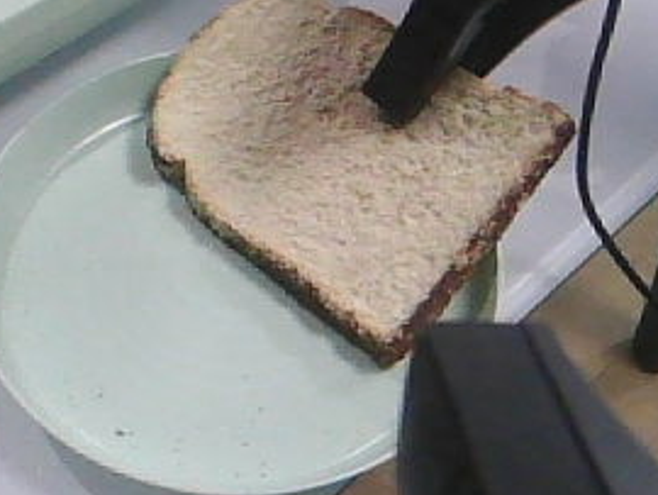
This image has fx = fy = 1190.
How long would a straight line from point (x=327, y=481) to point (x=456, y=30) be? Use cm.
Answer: 14.9cm
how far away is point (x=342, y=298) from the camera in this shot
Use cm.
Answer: 40.9cm
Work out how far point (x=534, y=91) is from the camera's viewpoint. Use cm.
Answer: 49.9cm
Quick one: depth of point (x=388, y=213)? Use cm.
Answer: 42.0cm
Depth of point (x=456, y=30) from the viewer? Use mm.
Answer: 395mm
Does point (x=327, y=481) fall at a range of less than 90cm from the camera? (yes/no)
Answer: yes
